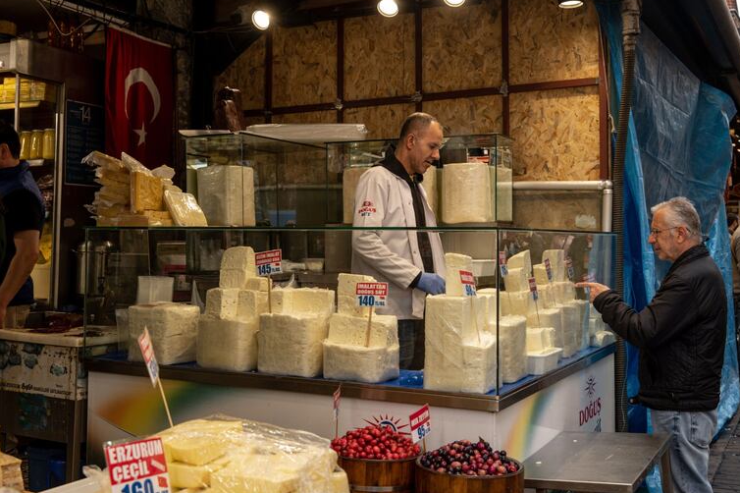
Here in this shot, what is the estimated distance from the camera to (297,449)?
230 cm

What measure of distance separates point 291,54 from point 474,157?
269 centimetres

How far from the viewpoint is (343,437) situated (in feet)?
9.09

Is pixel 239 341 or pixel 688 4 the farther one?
pixel 688 4

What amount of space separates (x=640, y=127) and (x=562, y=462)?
370 centimetres

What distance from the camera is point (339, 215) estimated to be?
18.6ft

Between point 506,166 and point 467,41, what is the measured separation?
1.48m

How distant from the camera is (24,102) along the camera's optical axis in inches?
259

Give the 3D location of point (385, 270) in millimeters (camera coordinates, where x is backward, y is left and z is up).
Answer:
(-3447, -66, -104)

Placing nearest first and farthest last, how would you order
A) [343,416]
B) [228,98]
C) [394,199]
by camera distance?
[343,416] < [394,199] < [228,98]

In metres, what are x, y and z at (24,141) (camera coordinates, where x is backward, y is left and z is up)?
(-6.69, 2.91, 0.88)

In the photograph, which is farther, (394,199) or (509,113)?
(509,113)

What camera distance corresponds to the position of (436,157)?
4517 millimetres

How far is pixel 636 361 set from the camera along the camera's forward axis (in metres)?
5.84

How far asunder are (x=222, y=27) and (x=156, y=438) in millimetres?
6041

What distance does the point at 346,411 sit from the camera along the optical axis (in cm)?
322

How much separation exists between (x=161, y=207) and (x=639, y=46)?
390 centimetres

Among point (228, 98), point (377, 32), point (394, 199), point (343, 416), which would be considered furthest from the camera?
point (377, 32)

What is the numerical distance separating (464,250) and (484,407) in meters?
0.59

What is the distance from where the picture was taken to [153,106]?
718 centimetres

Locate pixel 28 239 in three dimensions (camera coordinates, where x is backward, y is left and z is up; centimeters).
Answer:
(-446, 191, 4)

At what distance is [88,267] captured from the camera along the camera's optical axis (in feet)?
12.8

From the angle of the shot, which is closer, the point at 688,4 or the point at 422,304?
the point at 422,304
